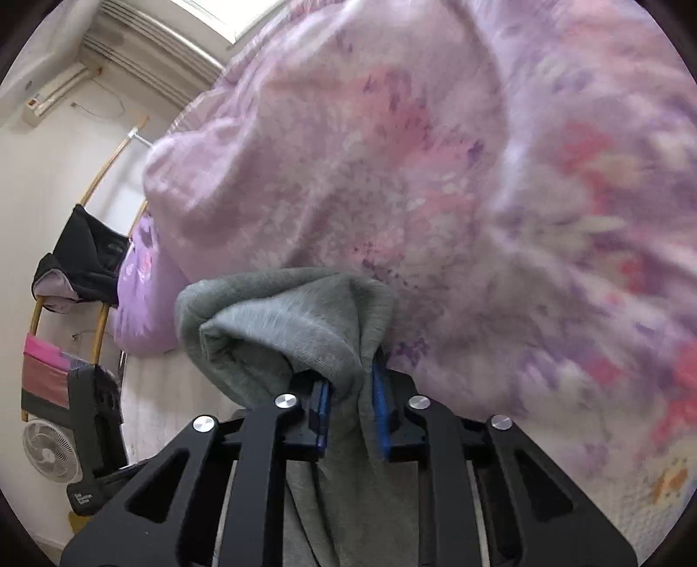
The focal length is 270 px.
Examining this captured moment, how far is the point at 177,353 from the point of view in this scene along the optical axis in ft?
1.246

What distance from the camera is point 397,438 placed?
0.225 feet

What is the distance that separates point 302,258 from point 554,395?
0.142 metres

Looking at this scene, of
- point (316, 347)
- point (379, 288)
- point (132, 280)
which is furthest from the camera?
point (132, 280)

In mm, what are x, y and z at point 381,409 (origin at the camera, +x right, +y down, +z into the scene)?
(11, 42, 81)

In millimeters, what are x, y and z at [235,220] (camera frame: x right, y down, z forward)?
(-72, -39, 156)

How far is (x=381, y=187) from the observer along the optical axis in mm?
122

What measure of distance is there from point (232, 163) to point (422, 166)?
4.41 inches

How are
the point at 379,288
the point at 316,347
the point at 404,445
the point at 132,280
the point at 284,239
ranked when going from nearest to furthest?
the point at 404,445, the point at 316,347, the point at 379,288, the point at 284,239, the point at 132,280

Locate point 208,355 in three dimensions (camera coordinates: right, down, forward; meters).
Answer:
(-0.068, 0.036, 0.113)

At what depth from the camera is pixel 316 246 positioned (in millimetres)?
147

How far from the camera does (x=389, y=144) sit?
11.5 centimetres

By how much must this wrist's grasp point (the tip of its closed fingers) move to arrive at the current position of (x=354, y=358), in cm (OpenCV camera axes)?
(0.1, -0.8, -3.1)

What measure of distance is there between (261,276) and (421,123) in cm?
10.5

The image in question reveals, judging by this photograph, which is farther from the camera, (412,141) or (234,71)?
(234,71)

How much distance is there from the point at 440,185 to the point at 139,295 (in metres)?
0.556

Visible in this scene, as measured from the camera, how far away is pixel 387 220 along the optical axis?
4.85 inches

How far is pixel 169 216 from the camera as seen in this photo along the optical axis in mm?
202

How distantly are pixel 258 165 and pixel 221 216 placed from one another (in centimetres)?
4.6

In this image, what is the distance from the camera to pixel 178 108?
1941mm

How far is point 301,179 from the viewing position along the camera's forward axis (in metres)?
0.133

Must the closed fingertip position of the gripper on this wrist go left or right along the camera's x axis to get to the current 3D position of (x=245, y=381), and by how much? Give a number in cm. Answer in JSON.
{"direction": "left", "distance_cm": 5.2}

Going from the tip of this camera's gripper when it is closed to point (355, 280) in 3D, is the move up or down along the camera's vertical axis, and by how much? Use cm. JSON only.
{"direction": "up", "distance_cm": 3.7}

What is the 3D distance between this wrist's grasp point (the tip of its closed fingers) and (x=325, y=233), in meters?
0.065

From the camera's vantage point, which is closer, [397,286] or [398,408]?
[398,408]

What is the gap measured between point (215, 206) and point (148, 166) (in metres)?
0.202
